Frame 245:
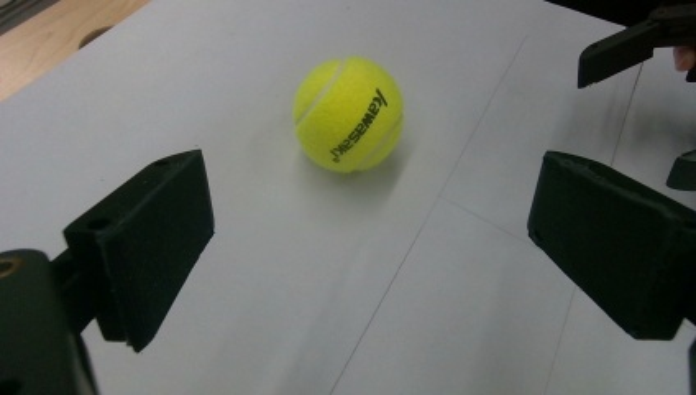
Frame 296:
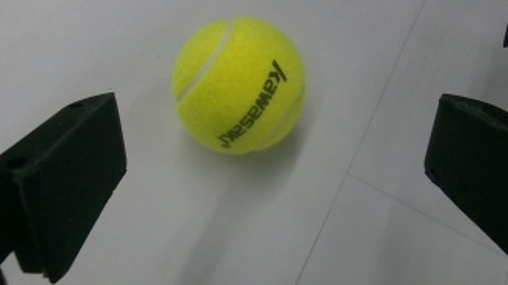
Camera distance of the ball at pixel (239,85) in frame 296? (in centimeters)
13.7
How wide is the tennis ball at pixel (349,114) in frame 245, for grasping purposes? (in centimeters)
6.0
